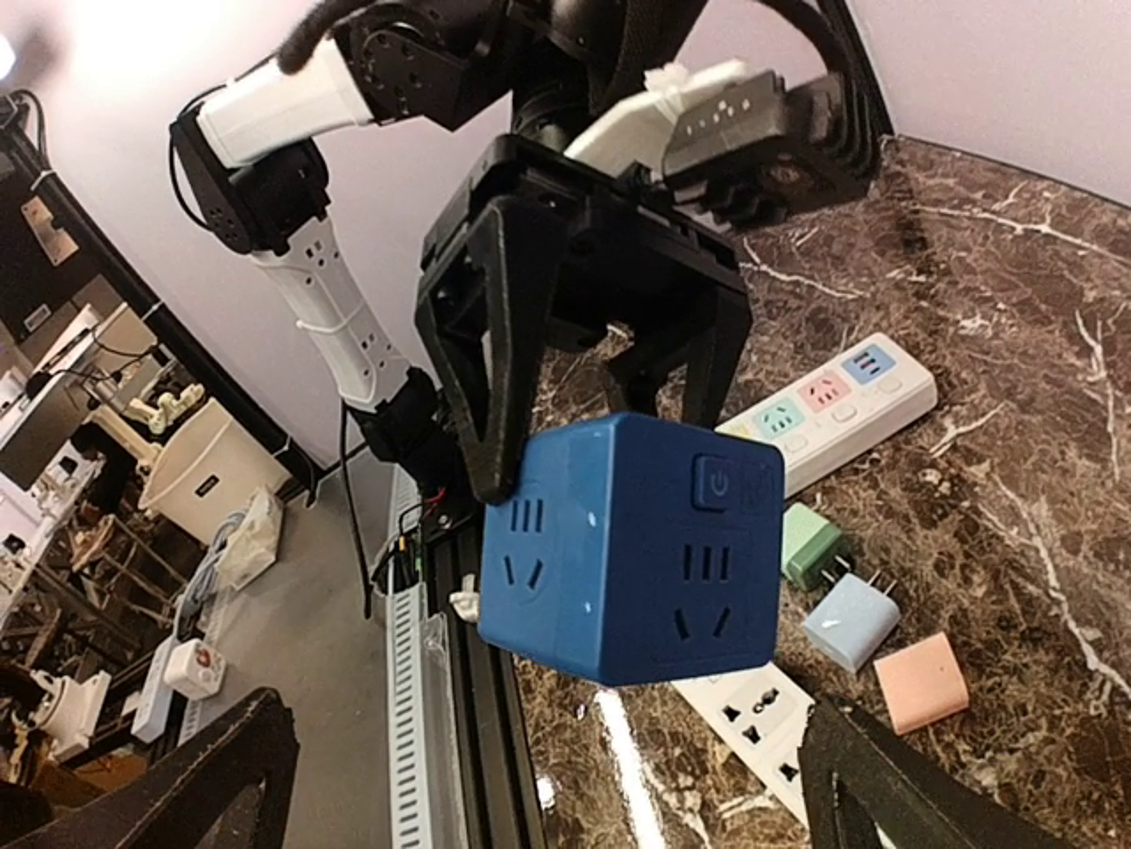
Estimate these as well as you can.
In this photo, the way the dark blue plug block @ column 633, row 547 must go, left or right, to reach the small white socket strip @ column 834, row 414 is right.
toward the dark blue plug block @ column 633, row 547, the camera-relative depth direction for the small white socket strip: closer
Sliding the dark blue plug block @ column 633, row 547 over to the small white socket strip would move it in the image in this vertical direction: up.
